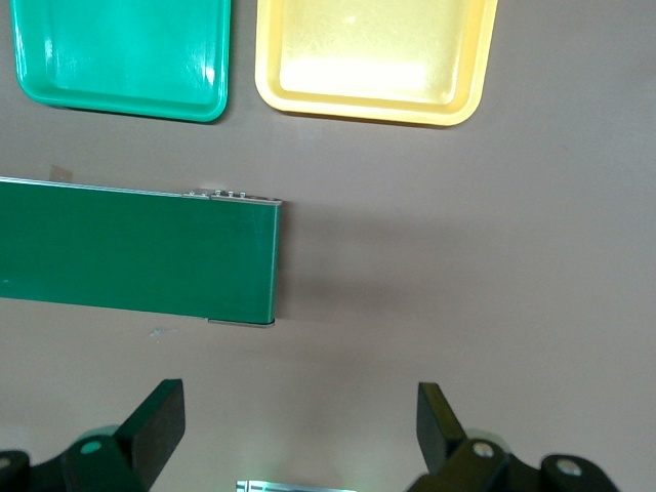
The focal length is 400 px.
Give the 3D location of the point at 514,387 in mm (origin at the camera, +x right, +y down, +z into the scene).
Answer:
(271, 207, 582)

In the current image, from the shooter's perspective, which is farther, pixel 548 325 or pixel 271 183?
pixel 548 325

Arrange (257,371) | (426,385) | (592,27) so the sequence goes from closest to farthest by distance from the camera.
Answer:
1. (426,385)
2. (592,27)
3. (257,371)

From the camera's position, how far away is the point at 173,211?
1.517ft

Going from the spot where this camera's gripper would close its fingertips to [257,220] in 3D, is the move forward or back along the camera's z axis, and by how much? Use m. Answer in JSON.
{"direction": "forward", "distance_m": 0.301}

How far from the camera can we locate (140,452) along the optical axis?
0.381ft

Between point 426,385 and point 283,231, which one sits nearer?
point 426,385

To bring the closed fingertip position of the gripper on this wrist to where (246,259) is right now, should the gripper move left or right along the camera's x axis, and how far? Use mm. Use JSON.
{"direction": "left", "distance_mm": 90}

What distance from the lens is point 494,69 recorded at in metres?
0.474

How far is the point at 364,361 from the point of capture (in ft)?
1.898

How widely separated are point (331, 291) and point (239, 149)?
226 mm

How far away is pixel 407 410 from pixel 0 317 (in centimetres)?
62.0

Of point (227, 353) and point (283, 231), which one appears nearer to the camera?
point (283, 231)

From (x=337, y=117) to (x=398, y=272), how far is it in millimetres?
218

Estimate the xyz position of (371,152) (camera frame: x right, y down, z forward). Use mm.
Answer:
(52, -121, 504)

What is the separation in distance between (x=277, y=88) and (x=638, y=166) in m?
0.463

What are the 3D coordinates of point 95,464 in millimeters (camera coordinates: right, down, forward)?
(-59, 54, 98)

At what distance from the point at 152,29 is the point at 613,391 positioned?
79.7cm

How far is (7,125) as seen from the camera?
0.510 metres

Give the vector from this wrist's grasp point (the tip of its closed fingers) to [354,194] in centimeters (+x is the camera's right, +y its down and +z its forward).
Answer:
(4.1, -12.9, 35.5)

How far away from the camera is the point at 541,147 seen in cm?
49.5

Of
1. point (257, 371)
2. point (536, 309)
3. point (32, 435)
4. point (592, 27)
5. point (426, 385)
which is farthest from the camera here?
point (32, 435)

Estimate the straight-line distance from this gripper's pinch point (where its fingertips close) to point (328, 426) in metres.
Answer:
0.495

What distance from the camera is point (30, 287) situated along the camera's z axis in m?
0.486

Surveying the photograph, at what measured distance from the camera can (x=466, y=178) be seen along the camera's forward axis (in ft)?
1.669

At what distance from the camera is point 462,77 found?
468 mm

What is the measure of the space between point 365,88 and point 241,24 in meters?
0.167
